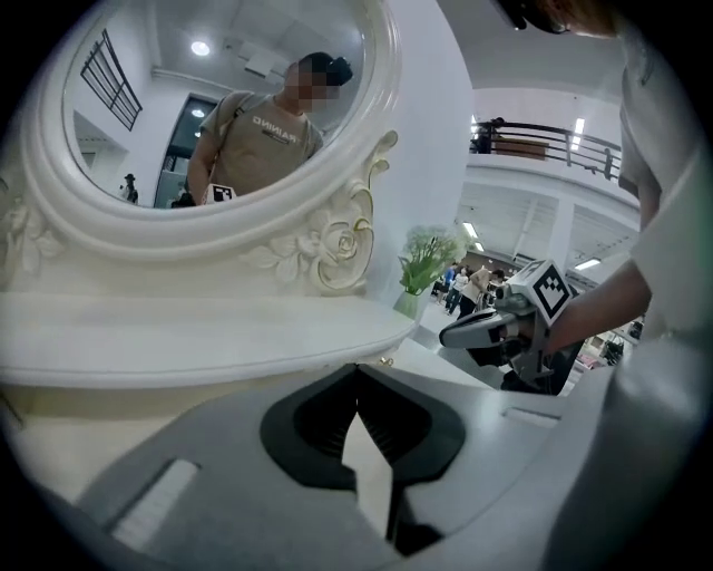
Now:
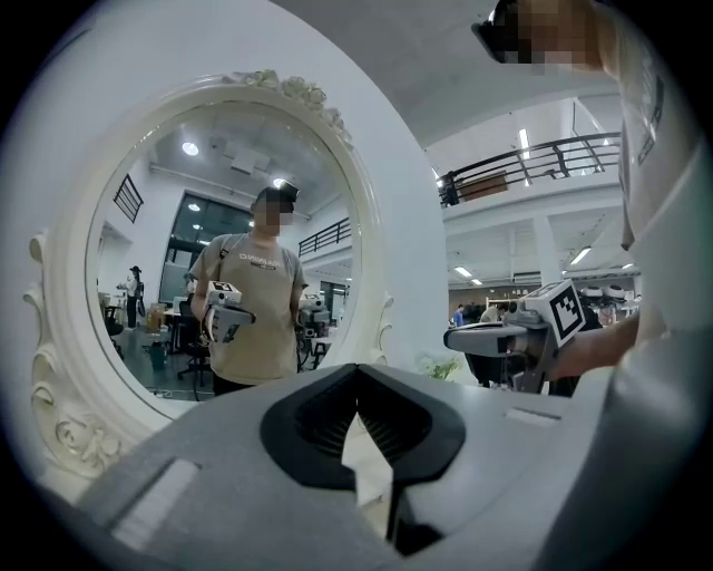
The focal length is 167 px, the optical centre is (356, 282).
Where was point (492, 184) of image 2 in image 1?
[531, 150]
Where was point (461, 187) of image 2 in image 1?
[497, 141]
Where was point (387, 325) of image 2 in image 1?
[383, 162]
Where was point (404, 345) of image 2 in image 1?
[398, 214]
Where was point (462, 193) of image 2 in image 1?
[497, 146]
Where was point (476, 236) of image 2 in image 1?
[496, 196]
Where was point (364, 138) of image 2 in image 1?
out of view
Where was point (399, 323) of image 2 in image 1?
[398, 181]
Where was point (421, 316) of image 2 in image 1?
[424, 202]
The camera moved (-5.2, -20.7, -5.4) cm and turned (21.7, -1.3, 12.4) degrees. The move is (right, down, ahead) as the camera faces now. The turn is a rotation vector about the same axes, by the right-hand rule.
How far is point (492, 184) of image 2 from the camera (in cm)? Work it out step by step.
Same point in image 1: (531, 150)
Lens distortion: too large to triangulate
Depth by eye ≈ 230.7 cm
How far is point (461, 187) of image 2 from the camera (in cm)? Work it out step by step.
Same point in image 1: (497, 141)
Lens distortion: too large to triangulate
Depth by eye ≈ 271.9 cm
